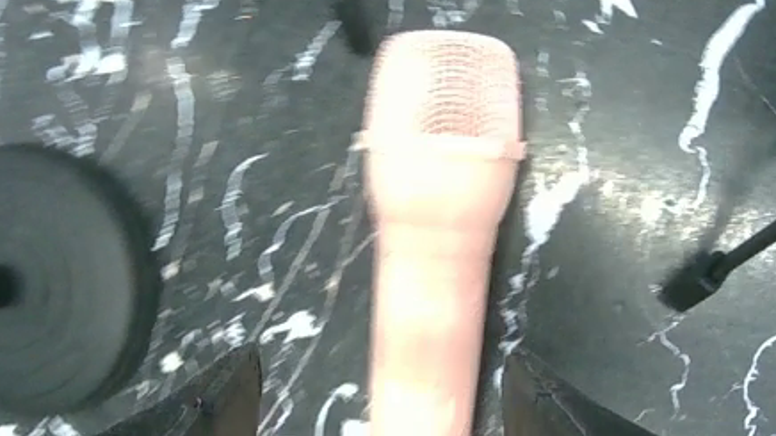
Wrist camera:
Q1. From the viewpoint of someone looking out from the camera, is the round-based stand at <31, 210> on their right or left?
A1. left

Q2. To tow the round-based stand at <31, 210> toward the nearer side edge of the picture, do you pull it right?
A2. no

